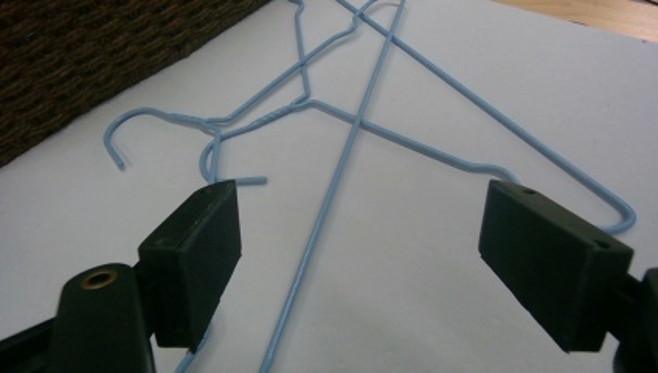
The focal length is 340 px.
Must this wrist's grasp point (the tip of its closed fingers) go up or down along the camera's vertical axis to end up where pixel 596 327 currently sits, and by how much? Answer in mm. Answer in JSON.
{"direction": "down", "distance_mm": 23}

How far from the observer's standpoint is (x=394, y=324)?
171 millimetres

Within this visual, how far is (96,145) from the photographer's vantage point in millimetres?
267

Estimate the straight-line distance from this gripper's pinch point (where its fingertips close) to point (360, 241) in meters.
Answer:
0.091

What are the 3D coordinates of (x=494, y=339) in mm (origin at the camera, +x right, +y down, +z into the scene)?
(81, 75, 163)

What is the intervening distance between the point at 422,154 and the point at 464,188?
3.6 centimetres

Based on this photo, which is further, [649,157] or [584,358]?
[649,157]

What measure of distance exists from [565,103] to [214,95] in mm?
272

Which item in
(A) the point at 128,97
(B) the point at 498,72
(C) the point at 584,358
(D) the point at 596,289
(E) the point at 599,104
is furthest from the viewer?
(A) the point at 128,97

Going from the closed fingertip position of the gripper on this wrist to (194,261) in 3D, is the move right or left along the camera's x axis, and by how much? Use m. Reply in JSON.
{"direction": "left", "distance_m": 0.036}

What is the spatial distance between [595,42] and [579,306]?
300 mm

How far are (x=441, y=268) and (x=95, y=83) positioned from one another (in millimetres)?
304

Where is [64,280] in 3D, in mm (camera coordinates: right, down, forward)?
(-161, 58, 204)

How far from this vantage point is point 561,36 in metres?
0.283

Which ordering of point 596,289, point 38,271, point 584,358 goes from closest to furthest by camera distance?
point 596,289, point 584,358, point 38,271

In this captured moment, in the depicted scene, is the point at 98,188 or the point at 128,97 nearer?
the point at 98,188

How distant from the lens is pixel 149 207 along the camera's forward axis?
228 millimetres

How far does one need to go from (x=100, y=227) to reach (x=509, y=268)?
24.1 centimetres

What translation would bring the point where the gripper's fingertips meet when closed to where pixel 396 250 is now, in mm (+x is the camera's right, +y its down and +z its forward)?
(30, 31, 81)

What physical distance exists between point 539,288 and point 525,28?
296mm

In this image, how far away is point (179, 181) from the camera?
0.239 meters

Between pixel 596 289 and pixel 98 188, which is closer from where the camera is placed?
pixel 596 289

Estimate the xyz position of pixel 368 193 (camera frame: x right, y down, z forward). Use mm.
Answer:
(26, 5, 217)

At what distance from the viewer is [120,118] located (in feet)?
0.916

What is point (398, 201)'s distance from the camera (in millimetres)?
212

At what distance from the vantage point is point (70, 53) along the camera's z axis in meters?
0.258

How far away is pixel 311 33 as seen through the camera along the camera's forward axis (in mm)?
324
